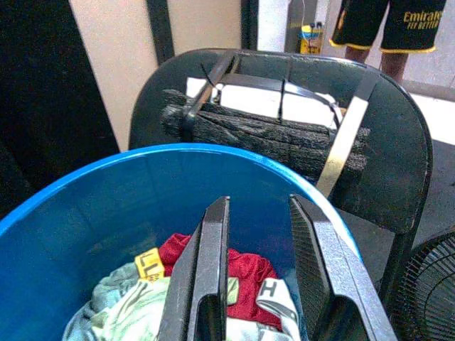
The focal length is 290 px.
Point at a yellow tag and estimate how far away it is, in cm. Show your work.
Position in the image: (151, 269)
Endpoints: (137, 269), (160, 262)
Apparent span = √((160 - 137)² + (269 - 262)²) = 24 px
Real span ≈ 3.1 cm
Depth = focal length · real span / apparent span = 290 · 3.1 / 24 = 37.5 cm
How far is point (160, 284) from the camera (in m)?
0.334
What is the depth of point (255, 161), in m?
0.298
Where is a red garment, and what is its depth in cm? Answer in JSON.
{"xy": [250, 268], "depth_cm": 34.0}
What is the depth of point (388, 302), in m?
0.372
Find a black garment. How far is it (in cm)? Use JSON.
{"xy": [413, 21], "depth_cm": 89.2}
